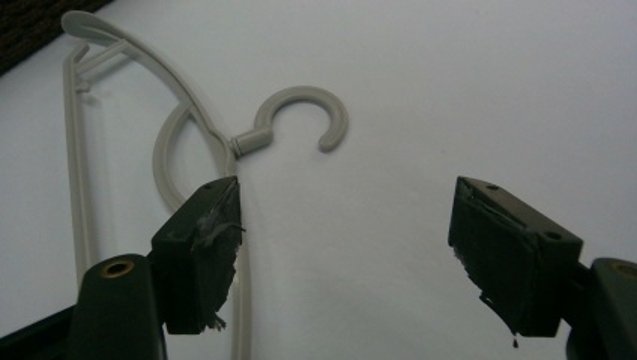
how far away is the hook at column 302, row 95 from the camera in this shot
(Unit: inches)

9.4 inches

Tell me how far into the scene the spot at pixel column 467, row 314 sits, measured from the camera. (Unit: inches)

6.3 inches

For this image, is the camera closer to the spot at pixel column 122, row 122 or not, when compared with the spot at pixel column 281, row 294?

No

